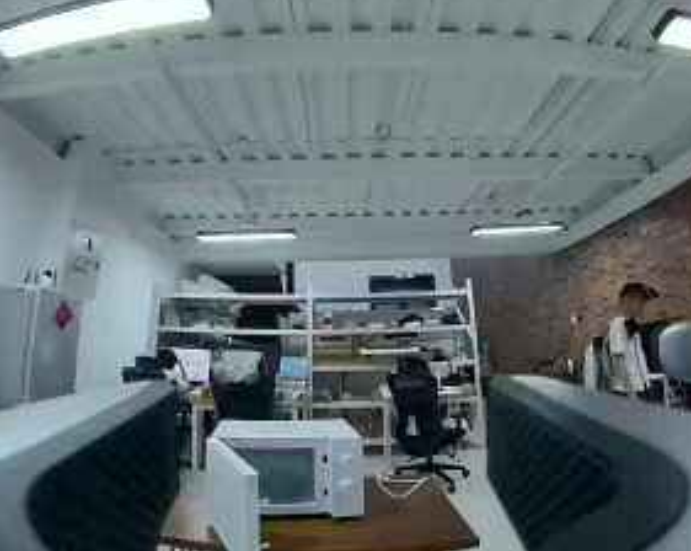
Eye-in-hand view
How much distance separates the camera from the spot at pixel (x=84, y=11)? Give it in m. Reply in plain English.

It's about 1.18 m away.

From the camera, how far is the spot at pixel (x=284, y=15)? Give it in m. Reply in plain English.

The spot at pixel (x=284, y=15) sits about 1.87 m away.

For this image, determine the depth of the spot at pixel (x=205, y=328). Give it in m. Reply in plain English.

4.93 m.

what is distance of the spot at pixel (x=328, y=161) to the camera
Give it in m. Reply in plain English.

Estimated at 3.68 m.

